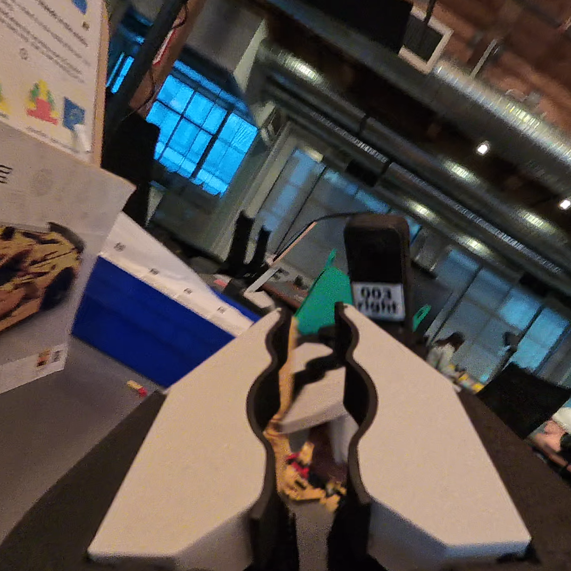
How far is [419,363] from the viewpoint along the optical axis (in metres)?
0.101

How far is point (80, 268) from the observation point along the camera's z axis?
404 millimetres

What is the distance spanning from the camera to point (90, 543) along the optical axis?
0.202ft

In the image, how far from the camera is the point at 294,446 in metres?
0.246

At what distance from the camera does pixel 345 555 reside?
1.086ft

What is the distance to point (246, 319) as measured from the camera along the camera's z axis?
0.668 meters

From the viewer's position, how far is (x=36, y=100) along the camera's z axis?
14.46 inches
